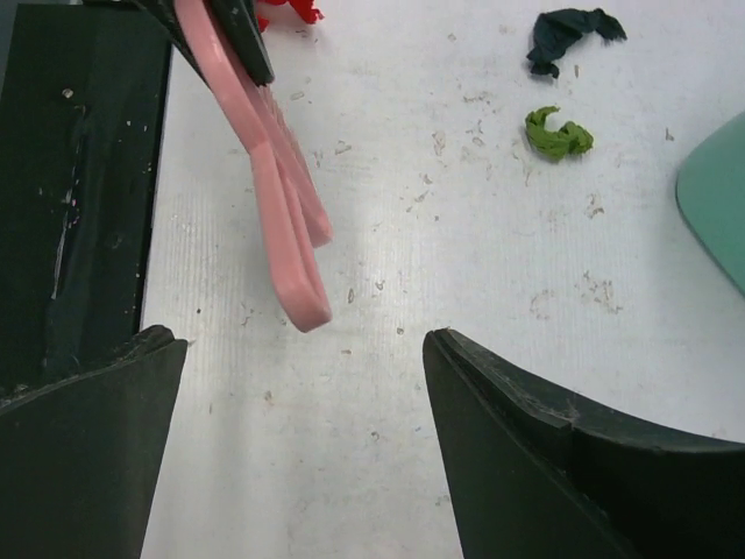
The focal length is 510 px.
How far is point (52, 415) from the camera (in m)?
0.081
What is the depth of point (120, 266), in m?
0.389
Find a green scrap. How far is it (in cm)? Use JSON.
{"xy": [562, 142], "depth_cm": 38.9}
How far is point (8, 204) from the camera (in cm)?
39.7
